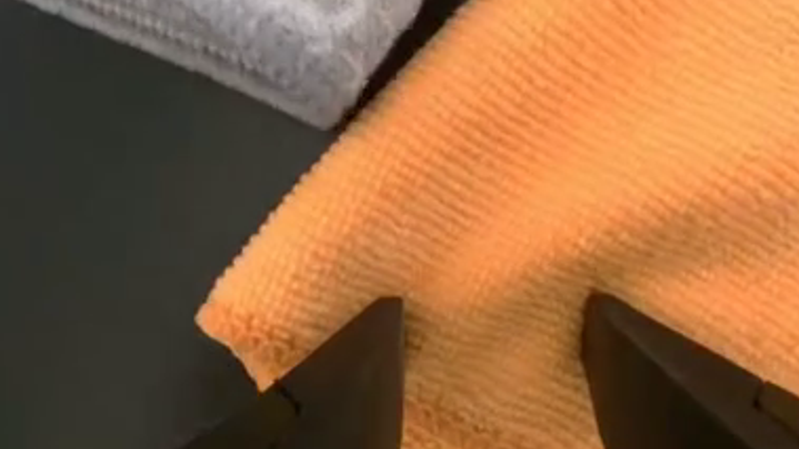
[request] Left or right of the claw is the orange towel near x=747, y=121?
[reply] right
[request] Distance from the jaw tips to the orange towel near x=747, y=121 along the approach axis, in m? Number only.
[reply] 0.008
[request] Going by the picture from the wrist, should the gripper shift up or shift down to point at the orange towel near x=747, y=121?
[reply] up
